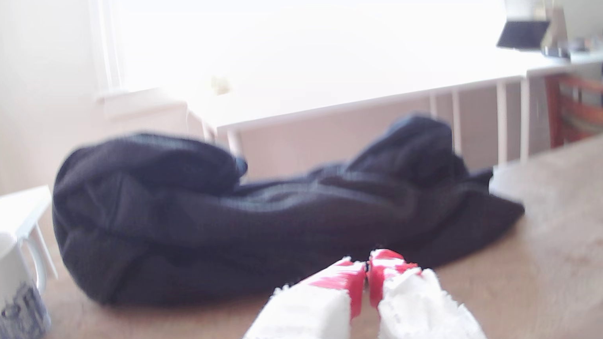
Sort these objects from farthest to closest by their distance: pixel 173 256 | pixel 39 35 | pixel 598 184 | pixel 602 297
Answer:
pixel 39 35
pixel 598 184
pixel 173 256
pixel 602 297

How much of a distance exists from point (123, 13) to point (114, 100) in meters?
0.378

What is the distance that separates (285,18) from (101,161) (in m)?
1.710

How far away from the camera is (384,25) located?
7.117ft

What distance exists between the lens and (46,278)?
48.4 cm

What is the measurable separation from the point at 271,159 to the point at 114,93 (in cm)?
72.6

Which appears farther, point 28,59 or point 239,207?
point 28,59

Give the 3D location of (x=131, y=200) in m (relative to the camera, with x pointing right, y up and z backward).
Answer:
(-0.162, -0.029, -0.437)

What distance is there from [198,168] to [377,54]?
73.04 inches

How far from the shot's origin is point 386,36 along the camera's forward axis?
86.10 inches

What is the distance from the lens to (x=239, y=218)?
1.455ft

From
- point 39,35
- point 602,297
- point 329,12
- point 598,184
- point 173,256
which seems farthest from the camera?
point 329,12

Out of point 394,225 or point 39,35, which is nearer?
point 394,225

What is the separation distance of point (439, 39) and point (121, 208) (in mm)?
2133

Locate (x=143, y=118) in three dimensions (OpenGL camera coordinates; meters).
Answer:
(-0.675, 0.217, -1.971)

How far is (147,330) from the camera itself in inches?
16.61

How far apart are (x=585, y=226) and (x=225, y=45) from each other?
174.7cm

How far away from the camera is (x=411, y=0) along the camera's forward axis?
7.144 feet

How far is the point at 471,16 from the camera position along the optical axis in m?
2.297

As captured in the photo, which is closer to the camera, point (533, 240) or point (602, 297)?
point (602, 297)

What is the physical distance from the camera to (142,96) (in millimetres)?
1944

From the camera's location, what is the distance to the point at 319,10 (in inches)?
81.34

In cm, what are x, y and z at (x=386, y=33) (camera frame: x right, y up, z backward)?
(39.2, 63.8, -218.2)
